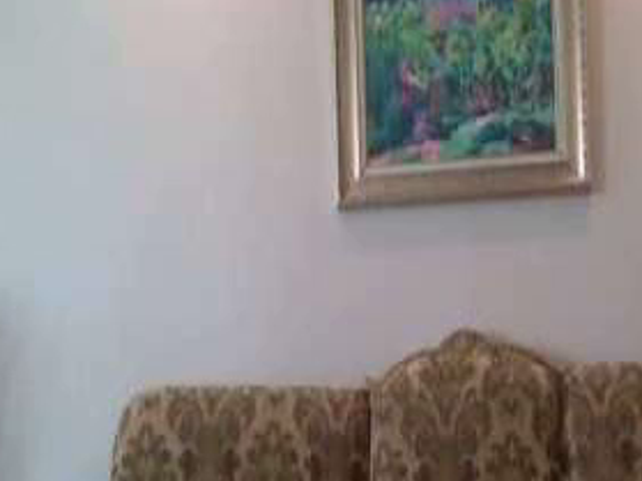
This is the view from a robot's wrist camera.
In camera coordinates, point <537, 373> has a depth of 1.96 m.
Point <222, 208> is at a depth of 2.50 m.
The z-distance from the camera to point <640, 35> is 2.21 m.
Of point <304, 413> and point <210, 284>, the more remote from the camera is point <210, 284>.
